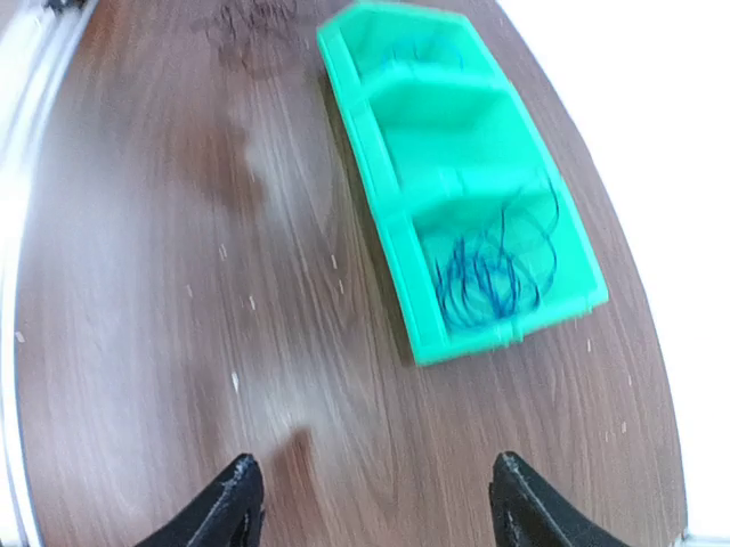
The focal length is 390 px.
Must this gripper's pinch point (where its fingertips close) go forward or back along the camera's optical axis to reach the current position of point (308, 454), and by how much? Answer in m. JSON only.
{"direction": "forward", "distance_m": 0.167}

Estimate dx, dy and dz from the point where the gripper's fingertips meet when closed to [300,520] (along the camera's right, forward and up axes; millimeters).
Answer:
(-53, 146, -127)

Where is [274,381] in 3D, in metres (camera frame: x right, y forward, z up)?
(-0.071, 0.271, -0.081)

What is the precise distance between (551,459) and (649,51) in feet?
1.820

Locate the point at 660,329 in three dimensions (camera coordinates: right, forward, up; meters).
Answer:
(0.405, 0.431, -0.082)

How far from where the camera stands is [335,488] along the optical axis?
255mm

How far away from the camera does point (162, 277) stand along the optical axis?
0.271 m

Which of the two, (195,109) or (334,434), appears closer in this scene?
(334,434)

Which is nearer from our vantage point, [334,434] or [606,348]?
[334,434]

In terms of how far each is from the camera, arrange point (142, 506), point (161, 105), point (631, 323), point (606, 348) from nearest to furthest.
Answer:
point (142, 506) < point (161, 105) < point (606, 348) < point (631, 323)

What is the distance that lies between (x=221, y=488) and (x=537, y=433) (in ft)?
1.076

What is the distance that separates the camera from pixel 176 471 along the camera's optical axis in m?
0.225

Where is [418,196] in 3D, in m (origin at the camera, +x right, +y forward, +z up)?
(0.036, 0.292, 0.057)

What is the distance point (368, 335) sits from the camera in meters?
0.306

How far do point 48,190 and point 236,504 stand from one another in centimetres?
34.2

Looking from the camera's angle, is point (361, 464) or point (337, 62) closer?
point (361, 464)

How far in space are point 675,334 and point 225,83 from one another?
25.79 inches

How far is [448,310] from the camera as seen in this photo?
332 millimetres

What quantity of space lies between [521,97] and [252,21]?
1.275 feet

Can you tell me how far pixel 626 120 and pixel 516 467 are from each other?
0.587 metres

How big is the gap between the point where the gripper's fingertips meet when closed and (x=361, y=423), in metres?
0.196

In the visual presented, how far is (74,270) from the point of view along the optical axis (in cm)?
24.8

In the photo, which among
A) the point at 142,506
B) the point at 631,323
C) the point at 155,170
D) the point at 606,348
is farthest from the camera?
the point at 631,323

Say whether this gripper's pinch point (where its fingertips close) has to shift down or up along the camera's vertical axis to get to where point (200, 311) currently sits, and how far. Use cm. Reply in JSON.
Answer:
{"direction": "up", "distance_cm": 2.4}

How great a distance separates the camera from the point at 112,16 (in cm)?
34.5

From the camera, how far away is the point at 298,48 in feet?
1.320

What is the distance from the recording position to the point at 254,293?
290 mm
